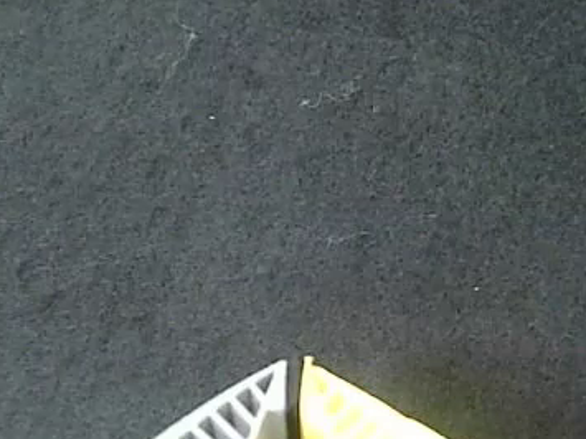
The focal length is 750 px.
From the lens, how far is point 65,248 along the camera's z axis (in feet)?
0.590

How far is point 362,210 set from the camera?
16.7 centimetres

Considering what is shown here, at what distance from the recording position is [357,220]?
167 millimetres

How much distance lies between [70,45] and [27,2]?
0.020 meters

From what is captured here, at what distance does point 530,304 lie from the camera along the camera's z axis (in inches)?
5.99

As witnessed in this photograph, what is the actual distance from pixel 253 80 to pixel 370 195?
0.140ft

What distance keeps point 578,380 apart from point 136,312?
9.6cm

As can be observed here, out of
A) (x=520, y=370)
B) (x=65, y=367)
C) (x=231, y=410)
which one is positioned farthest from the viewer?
(x=65, y=367)

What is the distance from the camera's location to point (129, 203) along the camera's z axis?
180 millimetres

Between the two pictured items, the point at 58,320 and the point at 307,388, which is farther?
the point at 58,320

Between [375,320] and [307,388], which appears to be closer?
[307,388]

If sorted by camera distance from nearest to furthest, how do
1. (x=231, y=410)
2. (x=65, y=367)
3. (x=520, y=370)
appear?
(x=231, y=410) < (x=520, y=370) < (x=65, y=367)

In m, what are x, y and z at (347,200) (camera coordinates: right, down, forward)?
(0.012, -0.004, 0.169)

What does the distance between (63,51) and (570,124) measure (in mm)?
127

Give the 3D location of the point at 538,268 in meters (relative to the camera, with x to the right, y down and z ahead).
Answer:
(0.051, 0.010, 0.155)

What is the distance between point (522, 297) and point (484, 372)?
18 millimetres

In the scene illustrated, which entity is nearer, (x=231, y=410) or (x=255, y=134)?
(x=231, y=410)

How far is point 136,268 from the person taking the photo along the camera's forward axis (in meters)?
0.174

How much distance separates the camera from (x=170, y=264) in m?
0.173

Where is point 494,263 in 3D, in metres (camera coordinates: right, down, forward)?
(0.043, 0.009, 0.157)

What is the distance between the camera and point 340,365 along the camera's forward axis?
156mm

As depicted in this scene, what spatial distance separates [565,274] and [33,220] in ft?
0.403

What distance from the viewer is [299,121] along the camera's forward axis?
0.586 ft
